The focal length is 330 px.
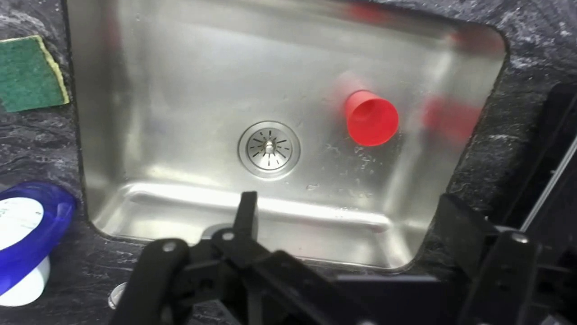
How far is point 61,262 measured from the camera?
1.711 feet

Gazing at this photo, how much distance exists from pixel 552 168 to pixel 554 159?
1.1cm

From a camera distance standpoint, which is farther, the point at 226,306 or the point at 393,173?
the point at 393,173

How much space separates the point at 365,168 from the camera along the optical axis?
0.633 metres

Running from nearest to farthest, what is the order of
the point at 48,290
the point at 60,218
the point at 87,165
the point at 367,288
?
1. the point at 367,288
2. the point at 60,218
3. the point at 87,165
4. the point at 48,290

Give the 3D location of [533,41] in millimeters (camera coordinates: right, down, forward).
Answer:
(293, -146, 396)

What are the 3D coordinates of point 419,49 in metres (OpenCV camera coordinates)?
(0.209, -0.183, 0.529)

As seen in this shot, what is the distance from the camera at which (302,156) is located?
622 millimetres

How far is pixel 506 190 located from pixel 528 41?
20.4 centimetres

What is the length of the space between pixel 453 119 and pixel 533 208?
164 mm

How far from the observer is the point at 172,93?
0.557 metres

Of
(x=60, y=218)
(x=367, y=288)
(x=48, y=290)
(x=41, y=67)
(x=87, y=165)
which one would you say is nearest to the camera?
(x=367, y=288)

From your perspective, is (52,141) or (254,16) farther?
(254,16)

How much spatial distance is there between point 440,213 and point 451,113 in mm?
420

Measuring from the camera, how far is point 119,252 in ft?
1.698

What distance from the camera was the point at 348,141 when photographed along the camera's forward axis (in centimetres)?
60.8

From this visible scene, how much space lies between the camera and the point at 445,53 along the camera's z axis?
52.3cm

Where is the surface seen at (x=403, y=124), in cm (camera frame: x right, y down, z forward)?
(20.4, -7.1, 58.9)

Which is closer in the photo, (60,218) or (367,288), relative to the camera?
(367,288)

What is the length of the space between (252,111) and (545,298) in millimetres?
507

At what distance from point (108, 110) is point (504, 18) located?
566 millimetres

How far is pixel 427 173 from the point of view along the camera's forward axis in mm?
572

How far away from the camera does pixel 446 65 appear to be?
20.82 inches
